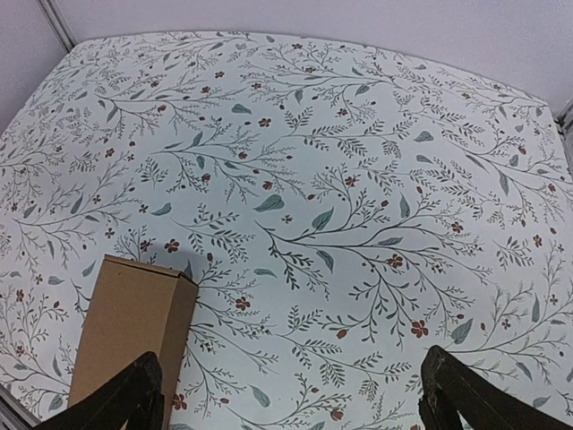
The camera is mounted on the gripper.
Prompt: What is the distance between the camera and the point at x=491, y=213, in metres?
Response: It's 0.323 metres away.

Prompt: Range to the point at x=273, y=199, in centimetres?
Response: Around 34.6 centimetres.

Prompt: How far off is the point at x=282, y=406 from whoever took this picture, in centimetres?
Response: That's 24.7 centimetres.

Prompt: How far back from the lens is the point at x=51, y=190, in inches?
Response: It's 14.8 inches away.

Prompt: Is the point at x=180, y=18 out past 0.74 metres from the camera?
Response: No.

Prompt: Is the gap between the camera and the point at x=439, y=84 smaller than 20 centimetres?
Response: No.

